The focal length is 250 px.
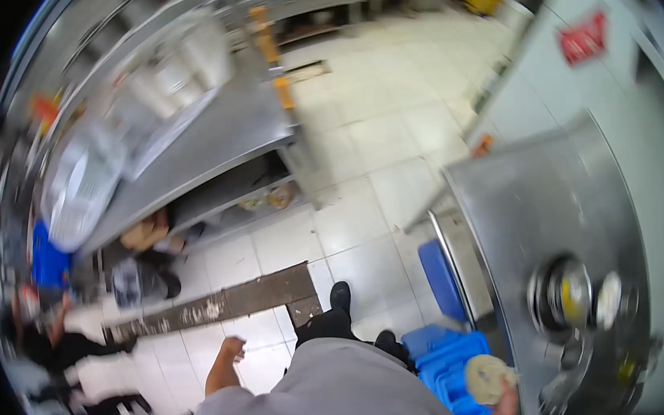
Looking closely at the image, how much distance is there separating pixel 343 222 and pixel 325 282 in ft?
1.20

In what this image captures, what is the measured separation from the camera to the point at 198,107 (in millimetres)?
726

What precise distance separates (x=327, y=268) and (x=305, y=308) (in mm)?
272

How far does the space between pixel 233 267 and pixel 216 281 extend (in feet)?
0.57

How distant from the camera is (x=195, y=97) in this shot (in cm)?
71.6

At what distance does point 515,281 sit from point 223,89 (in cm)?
110.2

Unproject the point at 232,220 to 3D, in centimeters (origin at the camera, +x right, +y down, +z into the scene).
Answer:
(-59.1, 7.0, 138.4)

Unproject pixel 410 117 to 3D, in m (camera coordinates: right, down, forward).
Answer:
(0.545, -0.651, 1.608)

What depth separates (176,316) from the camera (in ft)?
4.59

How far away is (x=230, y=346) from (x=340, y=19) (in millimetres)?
2417

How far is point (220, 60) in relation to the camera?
71.7cm

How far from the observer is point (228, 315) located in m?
1.39

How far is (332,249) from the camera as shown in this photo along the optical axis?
55.56 inches

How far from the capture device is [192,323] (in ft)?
4.66

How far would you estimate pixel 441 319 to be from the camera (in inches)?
46.16

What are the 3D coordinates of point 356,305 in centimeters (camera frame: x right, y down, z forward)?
(13.1, 55.4, 131.2)

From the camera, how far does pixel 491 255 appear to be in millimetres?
544

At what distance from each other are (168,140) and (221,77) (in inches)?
11.65
